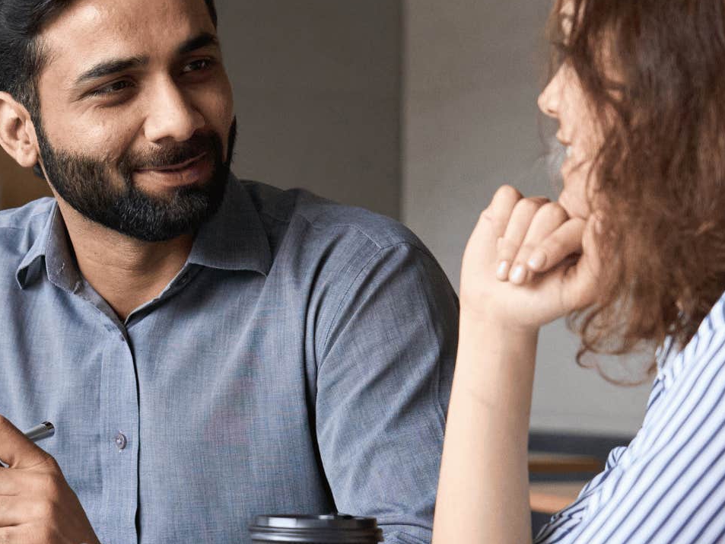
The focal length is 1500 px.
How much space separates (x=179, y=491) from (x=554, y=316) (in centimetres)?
63

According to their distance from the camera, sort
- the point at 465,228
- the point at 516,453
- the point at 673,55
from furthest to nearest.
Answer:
the point at 465,228 > the point at 516,453 > the point at 673,55

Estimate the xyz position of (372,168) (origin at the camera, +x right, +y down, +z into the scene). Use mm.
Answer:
(38, -402, 5862)

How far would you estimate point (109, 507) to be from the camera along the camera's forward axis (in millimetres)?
1704

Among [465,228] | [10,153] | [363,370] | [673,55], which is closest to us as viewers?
[673,55]

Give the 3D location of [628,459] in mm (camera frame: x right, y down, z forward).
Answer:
(177, 125, 1022)

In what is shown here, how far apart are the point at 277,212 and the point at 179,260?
0.13 meters

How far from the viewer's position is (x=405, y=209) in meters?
5.90

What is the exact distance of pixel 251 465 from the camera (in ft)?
5.51

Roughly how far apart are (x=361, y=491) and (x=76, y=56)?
1.98ft

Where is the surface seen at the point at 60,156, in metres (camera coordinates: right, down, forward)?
(-0.36, -0.14, 1.79)

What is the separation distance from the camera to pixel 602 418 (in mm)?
4859

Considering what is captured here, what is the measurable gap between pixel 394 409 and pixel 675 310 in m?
0.54

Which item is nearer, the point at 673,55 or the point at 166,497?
the point at 673,55

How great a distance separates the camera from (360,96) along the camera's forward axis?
5867 millimetres

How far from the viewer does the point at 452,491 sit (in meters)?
1.26

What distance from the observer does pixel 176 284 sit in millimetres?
1729

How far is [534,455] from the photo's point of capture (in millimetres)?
4481

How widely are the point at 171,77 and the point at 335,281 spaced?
0.99 ft

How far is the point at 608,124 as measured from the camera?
3.59 feet

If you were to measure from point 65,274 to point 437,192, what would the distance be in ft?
13.0

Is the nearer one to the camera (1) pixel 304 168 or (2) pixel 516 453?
(2) pixel 516 453

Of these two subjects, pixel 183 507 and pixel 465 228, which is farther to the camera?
pixel 465 228
